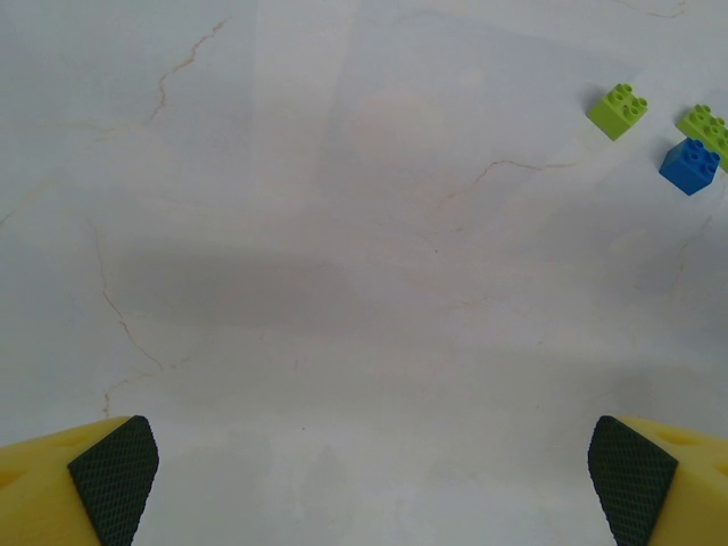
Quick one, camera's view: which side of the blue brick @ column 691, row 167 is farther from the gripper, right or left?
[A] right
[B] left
A

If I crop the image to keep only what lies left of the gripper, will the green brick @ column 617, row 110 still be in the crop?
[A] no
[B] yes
A

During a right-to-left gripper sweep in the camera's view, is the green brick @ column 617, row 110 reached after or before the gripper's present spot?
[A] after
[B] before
B

